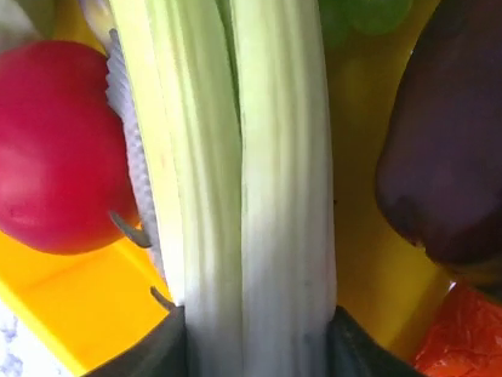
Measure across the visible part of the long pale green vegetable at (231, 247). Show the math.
True span ≈ 4.5 cm
Edge pixels: (162, 256), (333, 235)
Span in pixels = √((333 - 162)² + (256 - 235)²) = 172 px
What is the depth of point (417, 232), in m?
0.10
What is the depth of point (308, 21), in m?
0.10
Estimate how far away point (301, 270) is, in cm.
11.3
